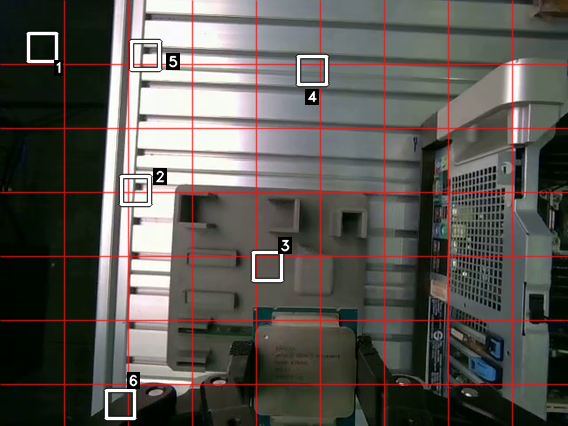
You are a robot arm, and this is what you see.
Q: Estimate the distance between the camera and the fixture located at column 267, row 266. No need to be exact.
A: 0.40m
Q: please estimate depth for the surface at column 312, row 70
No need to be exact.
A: 0.41m
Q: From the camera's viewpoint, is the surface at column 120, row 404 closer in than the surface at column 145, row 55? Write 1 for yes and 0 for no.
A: 1
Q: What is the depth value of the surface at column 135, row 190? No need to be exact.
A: 0.41m
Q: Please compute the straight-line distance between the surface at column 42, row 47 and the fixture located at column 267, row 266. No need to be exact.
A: 1.37m
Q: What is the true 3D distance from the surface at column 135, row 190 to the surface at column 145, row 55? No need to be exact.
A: 0.16m
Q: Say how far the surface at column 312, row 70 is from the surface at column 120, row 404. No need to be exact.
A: 0.39m
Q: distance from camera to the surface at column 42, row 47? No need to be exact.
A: 1.25m
